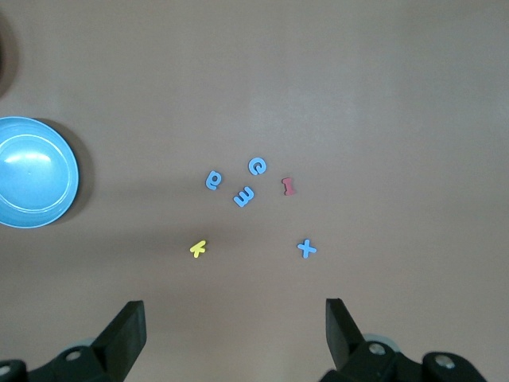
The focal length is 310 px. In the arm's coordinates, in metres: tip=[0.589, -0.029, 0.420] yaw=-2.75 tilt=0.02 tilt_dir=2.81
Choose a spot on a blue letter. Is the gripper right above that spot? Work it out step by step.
Blue letter: at (242, 199)
Spot straight below the gripper: (245, 196)
Offset right in the picture ~ -0.005 m
Offset up in the picture ~ -0.006 m
Picture right, in the arm's axes = (cos(yaw), sin(yaw)) = (cos(-2.75), sin(-2.75)) = (-0.924, -0.382)
Picture up, in the arm's axes = (-sin(yaw), cos(yaw)) = (0.382, -0.924)
Move = offset right * picture right + offset up * picture up = -0.005 * (-0.924, -0.382) + (-0.006) * (0.382, -0.924) = (0.002, 0.007) m
Target = tip + move = (0.589, -0.029) + (0.002, 0.007) = (0.591, -0.022) m
Length of the move = sqrt(0.002**2 + 0.007**2) = 0.007 m
Lined up (within 0.02 m)? 0.007 < 0.02, so yes
